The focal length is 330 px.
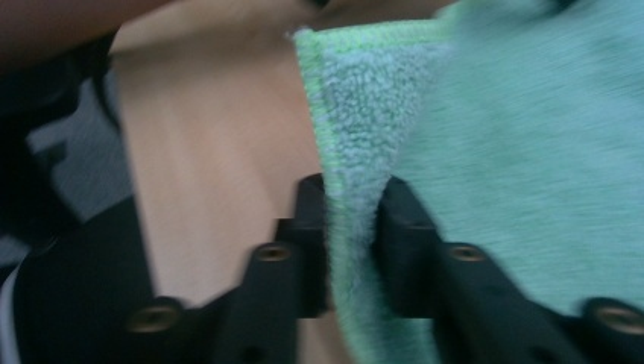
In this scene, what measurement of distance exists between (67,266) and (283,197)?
0.22 m

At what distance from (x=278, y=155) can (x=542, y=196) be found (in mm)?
110

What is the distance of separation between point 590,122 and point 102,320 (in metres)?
0.30

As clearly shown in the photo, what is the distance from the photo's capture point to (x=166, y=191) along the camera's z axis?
0.16m

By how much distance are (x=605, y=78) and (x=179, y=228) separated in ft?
0.65

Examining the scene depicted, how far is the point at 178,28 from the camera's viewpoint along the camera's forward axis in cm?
25.1

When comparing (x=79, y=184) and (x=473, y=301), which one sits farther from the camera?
(x=79, y=184)

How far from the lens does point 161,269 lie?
140 mm

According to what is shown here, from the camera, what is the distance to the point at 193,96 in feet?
0.66

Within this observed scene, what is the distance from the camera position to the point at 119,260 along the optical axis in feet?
0.83

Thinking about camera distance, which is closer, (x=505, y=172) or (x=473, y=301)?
(x=473, y=301)

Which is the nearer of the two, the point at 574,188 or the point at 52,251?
the point at 574,188

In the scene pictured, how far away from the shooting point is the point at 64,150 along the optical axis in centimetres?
122.3

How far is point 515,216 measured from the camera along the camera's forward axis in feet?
0.34

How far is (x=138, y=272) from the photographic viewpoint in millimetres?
245

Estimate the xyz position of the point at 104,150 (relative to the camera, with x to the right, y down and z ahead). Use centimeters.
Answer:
(-78.0, -11.5, 117.9)

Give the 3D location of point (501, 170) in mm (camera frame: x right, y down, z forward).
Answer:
(66, -4, 119)

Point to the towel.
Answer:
[357, 143]

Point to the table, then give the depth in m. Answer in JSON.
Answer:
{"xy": [219, 160], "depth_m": 0.169}
